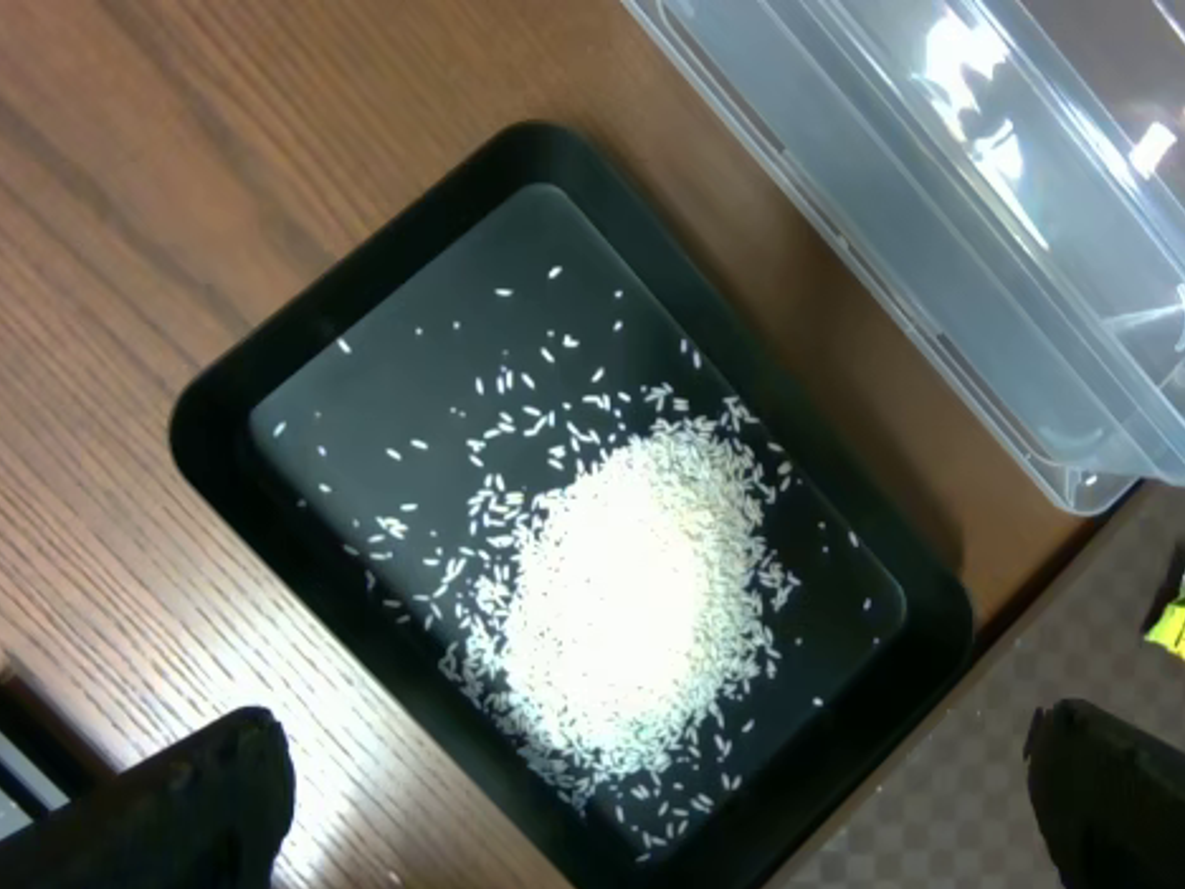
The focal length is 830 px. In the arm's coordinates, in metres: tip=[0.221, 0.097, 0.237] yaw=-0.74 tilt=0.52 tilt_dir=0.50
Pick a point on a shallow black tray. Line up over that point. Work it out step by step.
Shallow black tray: at (244, 403)
Where the gripper would land: (542, 558)
Offset right in the image ~ -0.115 m
Offset up in the image ~ 0.061 m
Image right, in the arm's axes = (cos(yaw), sin(yaw)) = (cos(-0.74), sin(-0.74)) = (0.738, -0.674)
Image up, in the arm's axes = (-sin(yaw), cos(yaw)) = (0.674, 0.738)
Move = offset right * image right + offset up * image up = -0.115 * (0.738, -0.674) + 0.061 * (0.674, 0.738) = (-0.044, 0.123) m
New position = tip + move = (0.221, 0.097) + (-0.044, 0.123) = (0.177, 0.220) m
Distance to move = sqrt((-0.044)**2 + 0.123**2) = 0.131 m
Lined up to begin with (within 0.02 m)? 0.131 >= 0.02, so no
